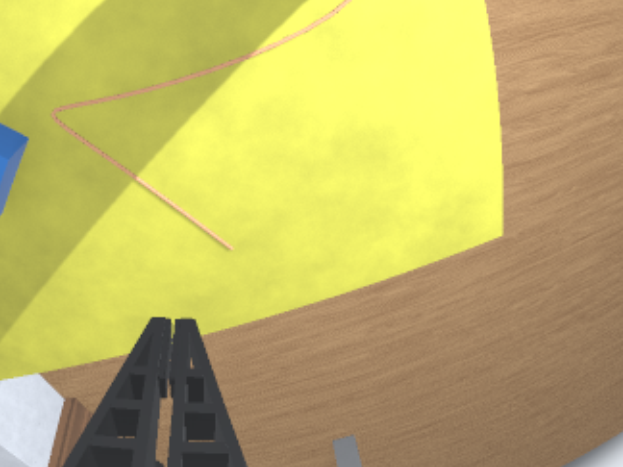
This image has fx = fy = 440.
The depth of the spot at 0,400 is 119 cm.
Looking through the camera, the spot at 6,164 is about 24 cm away.
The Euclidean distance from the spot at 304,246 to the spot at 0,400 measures 149 cm.
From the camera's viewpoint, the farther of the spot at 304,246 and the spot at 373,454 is the spot at 373,454.
